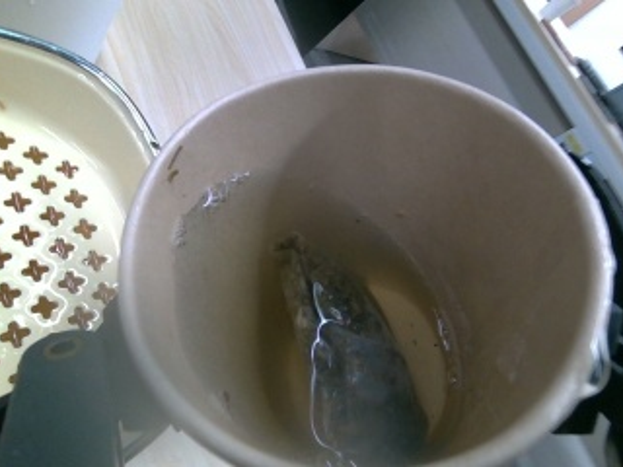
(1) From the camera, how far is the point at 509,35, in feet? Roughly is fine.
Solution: Approximately 5 feet.
